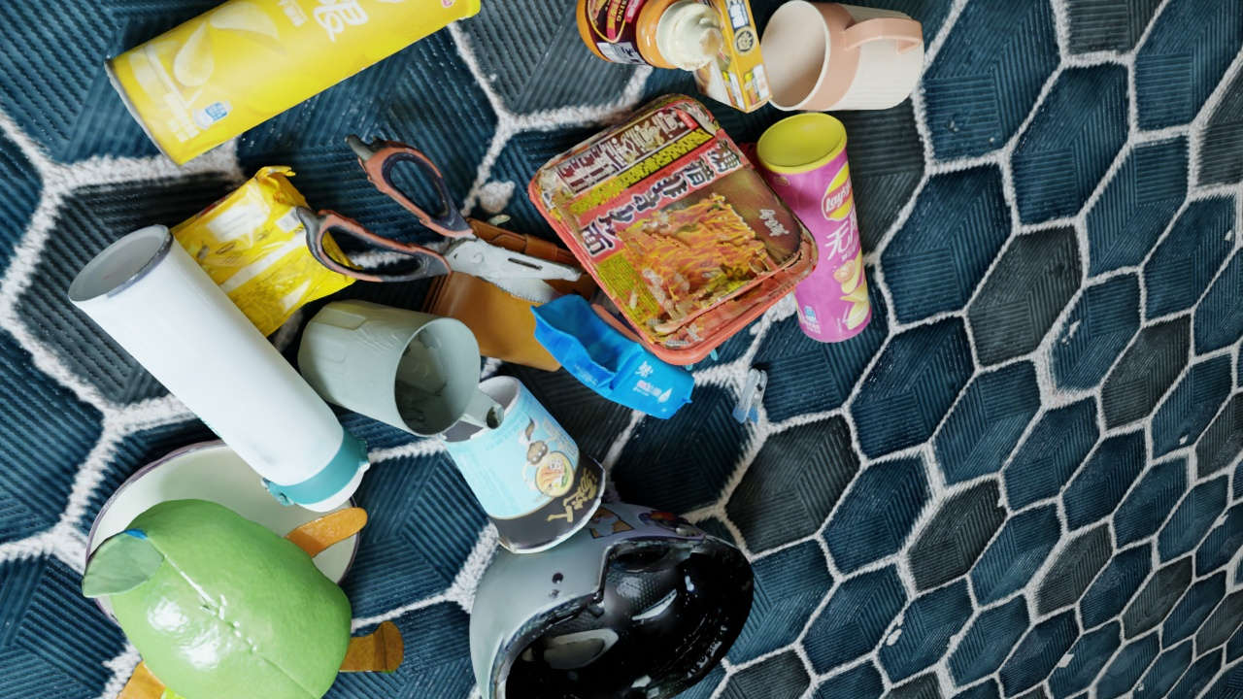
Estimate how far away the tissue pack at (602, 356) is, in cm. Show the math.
Edges: (531, 306), (678, 410)
True span ≈ 14.5 cm
Span in pixels = √((678 − 531)² + (410 − 306)²) = 180 px
Focal length ≈ 890 px
Depth = focal length × true span ÷ span in pixels = 890 × 14.5 ÷ 180 = 71.7 cm
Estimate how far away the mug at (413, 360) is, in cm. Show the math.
Edges: (298, 365), (499, 404)
True span ≈ 15.0 cm
Span in pixels = √((499 − 298)² + (404 − 365)²) = 205 px
Depth = focal length × true span ÷ span in pixels = 890 × 15.0 ÷ 205 = 65.1 cm
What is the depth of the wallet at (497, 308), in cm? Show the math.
Edges: (423, 303), (560, 365)
True span ≈ 12.0 cm
Span in pixels = √((560 − 423)² + (365 − 303)²) = 150 px
Depth = focal length × true span ÷ span in pixels = 890 × 12.0 ÷ 150 = 71.2 cm
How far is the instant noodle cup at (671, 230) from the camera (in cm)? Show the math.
Edges: (598, 133), (745, 327)
True span ≈ 18.7 cm
Span in pixels = √((745 − 598)² + (327 − 133)²) = 243 px
Depth = focal length × true span ÷ span in pixels = 890 × 18.7 ÷ 243 = 68.5 cm
